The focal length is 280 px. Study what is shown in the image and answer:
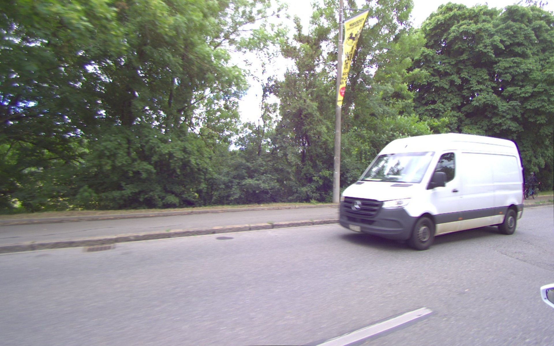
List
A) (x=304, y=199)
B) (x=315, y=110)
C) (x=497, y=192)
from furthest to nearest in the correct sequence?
1. (x=304, y=199)
2. (x=315, y=110)
3. (x=497, y=192)

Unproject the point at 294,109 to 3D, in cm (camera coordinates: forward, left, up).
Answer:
(1119, -61, 250)

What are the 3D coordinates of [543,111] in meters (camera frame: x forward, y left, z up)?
(18.96, -17.65, 4.11)

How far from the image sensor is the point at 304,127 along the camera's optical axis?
40.1 feet

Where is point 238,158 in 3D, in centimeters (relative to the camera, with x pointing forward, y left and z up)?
(1118, 161, 62)

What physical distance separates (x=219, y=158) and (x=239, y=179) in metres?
2.68

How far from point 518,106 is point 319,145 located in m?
15.8

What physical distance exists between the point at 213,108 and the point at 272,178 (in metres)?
7.92

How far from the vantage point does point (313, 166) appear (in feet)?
45.1

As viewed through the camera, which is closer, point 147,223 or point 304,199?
point 147,223

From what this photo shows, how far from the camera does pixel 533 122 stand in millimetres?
19651

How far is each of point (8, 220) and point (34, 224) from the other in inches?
34.6

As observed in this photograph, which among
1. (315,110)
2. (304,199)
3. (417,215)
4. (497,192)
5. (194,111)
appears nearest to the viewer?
(417,215)

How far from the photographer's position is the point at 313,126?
12481 mm

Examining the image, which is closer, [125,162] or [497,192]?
[497,192]

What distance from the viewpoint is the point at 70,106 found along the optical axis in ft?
30.5

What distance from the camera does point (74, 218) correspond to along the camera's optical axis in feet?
24.3

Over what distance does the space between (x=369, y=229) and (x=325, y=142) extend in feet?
23.5

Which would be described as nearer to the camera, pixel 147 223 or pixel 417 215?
pixel 417 215

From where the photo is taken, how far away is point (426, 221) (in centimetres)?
613

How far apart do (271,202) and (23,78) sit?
8.36 meters

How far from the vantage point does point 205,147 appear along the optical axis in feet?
39.7

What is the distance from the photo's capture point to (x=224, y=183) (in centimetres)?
1161
